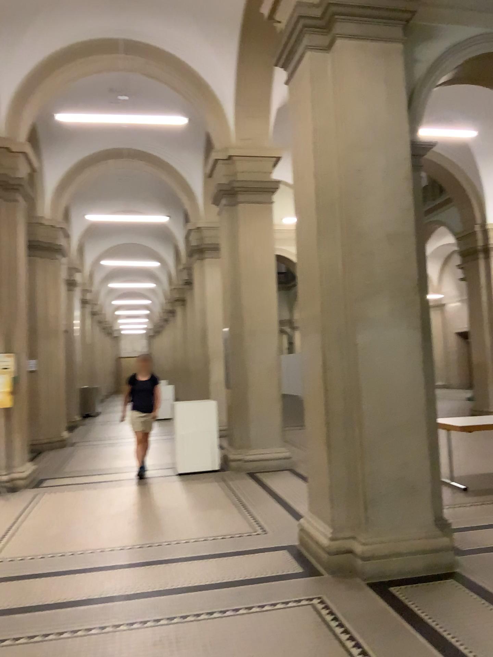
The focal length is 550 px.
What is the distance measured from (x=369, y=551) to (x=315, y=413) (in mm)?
1043

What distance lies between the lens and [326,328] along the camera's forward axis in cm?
415

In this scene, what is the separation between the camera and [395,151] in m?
4.22

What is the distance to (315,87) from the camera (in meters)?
4.28

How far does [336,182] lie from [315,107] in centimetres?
63

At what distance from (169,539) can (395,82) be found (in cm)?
417

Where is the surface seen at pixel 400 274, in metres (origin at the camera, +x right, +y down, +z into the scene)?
(1.14, -0.39, 4.09)

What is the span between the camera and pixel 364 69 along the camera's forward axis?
13.7 feet

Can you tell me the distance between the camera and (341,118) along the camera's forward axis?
4.18 metres

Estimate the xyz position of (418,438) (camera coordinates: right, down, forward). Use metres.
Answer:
(1.26, 0.82, 4.03)

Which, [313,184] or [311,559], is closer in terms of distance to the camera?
[311,559]

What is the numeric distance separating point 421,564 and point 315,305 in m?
1.98

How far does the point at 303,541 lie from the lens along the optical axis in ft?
14.2

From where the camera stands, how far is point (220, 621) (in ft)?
10.6

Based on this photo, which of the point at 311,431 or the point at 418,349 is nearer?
the point at 418,349

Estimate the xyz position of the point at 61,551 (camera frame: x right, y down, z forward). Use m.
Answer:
(-1.54, 1.87, 4.54)

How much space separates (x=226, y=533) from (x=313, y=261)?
2.45m

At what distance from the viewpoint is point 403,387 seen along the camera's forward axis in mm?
4031

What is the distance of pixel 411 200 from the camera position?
423cm

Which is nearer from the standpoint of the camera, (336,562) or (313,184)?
(336,562)

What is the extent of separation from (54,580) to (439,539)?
109 inches
